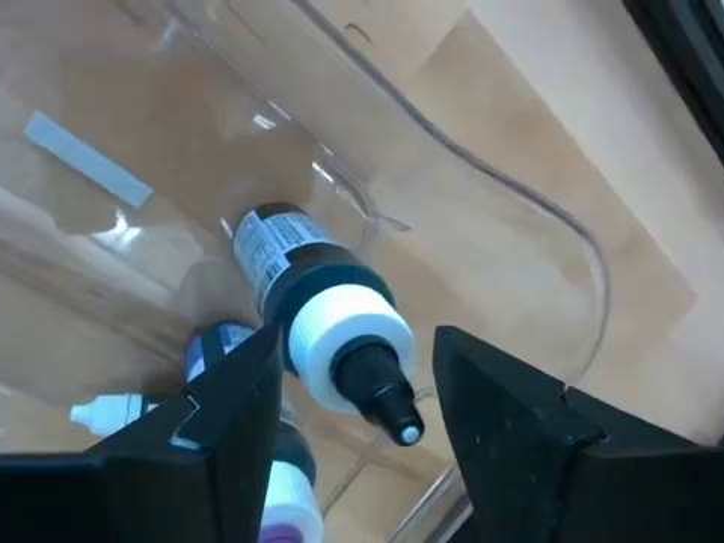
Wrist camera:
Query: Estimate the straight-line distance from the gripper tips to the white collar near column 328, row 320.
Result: approx 1.2 cm
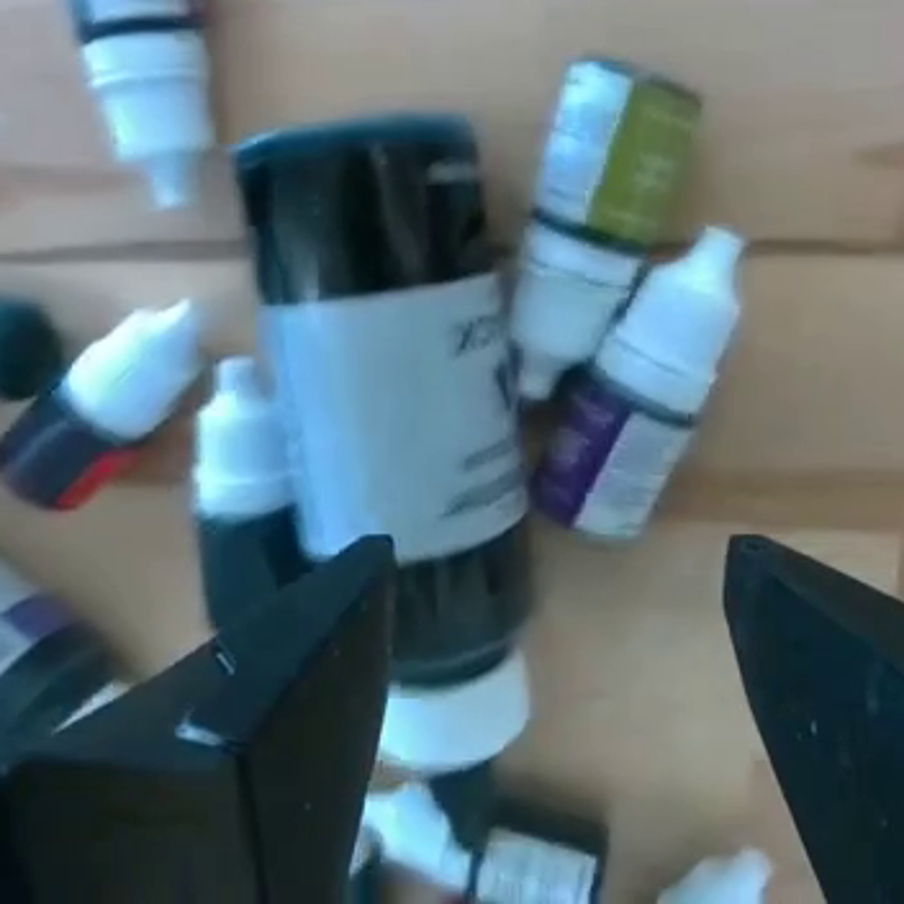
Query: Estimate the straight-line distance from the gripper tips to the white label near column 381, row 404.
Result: approx 3.5 cm
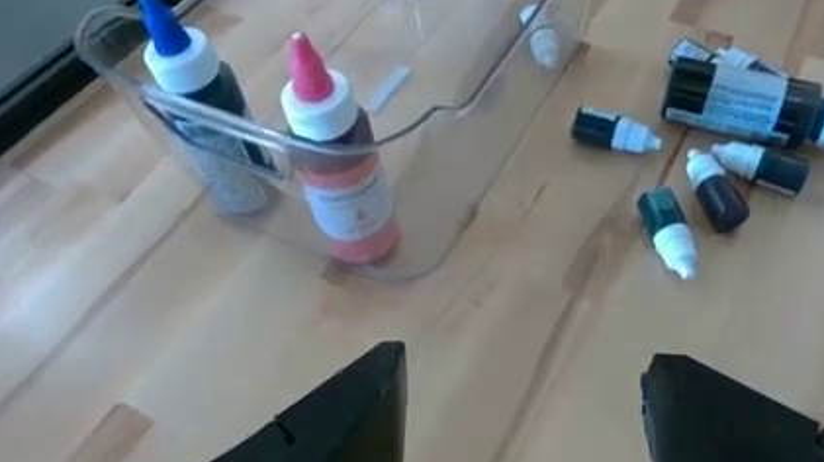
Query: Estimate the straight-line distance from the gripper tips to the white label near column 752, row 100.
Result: approx 27.4 cm
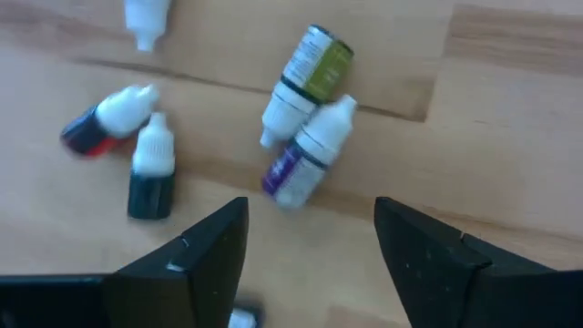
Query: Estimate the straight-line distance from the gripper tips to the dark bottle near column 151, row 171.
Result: approx 7.6 cm
